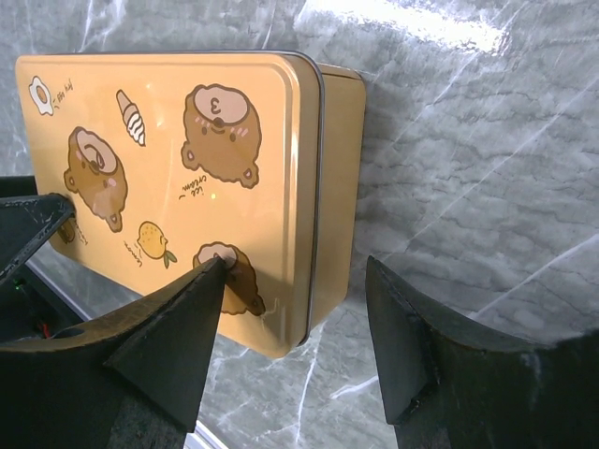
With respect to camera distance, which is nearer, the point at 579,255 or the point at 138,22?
the point at 579,255

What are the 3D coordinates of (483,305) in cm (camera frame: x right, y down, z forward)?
(7.3, 3.4, 15.0)

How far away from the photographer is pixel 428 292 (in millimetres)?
161

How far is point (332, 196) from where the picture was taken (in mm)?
144

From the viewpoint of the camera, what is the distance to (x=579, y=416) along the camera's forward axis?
0.04m

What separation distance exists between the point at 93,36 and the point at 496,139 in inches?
9.91

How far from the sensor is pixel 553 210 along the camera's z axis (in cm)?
12.8

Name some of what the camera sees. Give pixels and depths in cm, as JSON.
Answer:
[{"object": "lid", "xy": [188, 178], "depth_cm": 14.6}]

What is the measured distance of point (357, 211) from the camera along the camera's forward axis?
170 millimetres

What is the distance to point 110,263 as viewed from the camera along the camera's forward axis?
19.8 centimetres

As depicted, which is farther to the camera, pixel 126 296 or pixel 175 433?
pixel 126 296

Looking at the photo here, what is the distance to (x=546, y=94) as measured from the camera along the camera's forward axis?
0.12 metres

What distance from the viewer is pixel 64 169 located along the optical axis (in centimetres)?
19.9

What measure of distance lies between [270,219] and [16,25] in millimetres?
306

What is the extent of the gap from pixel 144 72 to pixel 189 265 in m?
0.08

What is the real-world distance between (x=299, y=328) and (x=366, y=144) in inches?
3.24

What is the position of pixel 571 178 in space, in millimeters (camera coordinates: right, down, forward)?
(90, -15, 123)
